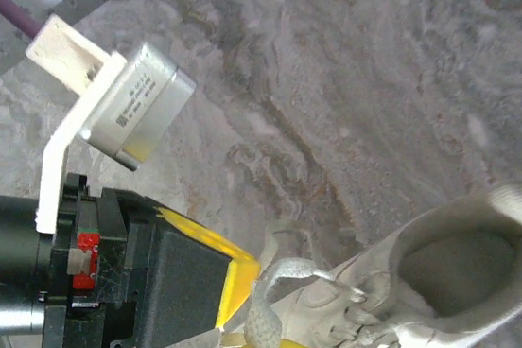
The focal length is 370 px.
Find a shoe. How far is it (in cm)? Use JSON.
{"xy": [461, 269], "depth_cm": 23.4}
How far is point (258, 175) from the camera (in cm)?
34.7
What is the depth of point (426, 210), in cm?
30.6
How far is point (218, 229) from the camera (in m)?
0.335
